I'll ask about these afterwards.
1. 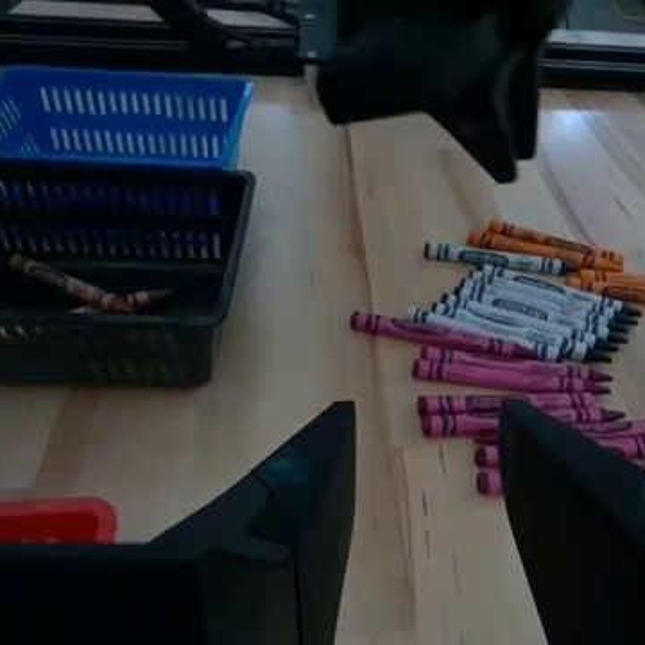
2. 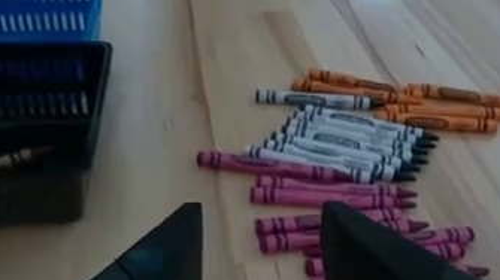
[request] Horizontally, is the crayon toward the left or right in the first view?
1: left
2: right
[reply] 2
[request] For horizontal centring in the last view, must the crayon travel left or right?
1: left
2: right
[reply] 1
